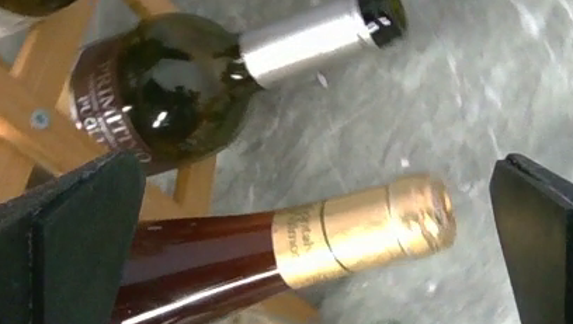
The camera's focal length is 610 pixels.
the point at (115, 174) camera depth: 13.8 cm
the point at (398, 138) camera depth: 34.0 cm
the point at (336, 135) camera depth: 35.6 cm
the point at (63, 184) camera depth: 12.2 cm
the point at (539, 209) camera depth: 11.3 cm
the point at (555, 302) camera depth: 10.6 cm
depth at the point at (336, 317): 38.4 cm
